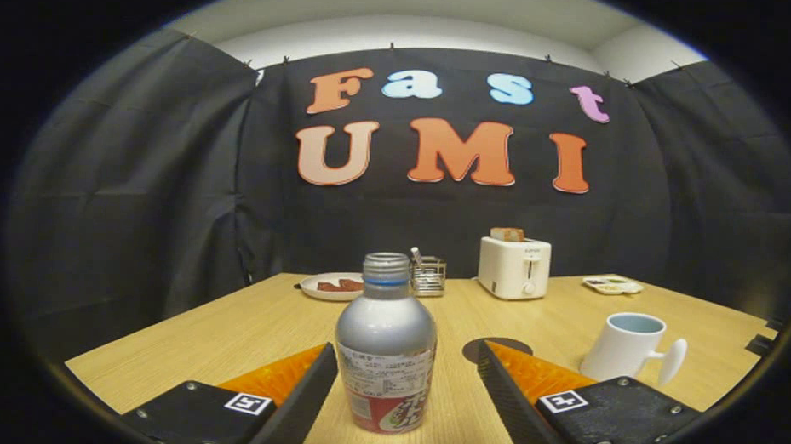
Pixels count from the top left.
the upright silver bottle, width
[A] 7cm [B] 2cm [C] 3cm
[A]
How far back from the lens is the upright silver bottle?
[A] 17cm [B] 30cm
[A]
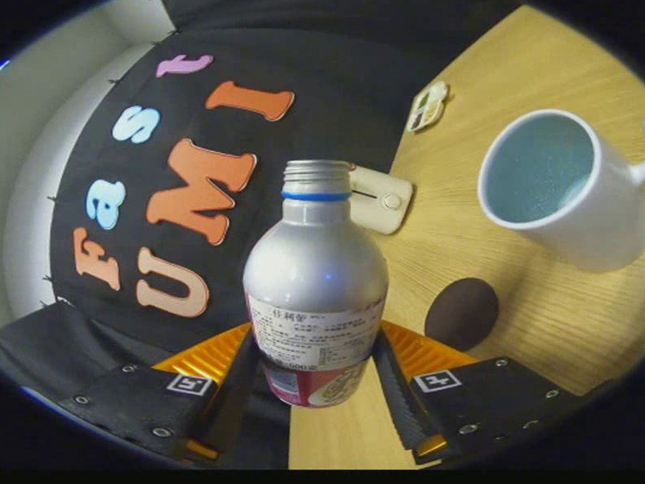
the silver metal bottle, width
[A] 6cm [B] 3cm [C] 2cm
[A]
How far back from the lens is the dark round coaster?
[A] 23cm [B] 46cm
[A]
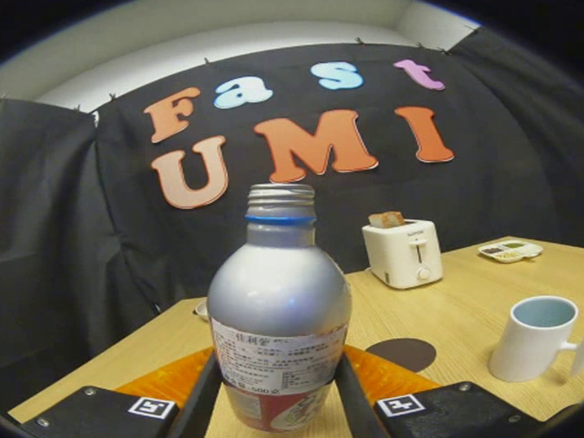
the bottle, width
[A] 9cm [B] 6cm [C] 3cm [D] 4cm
[B]
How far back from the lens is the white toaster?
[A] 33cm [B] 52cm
[B]
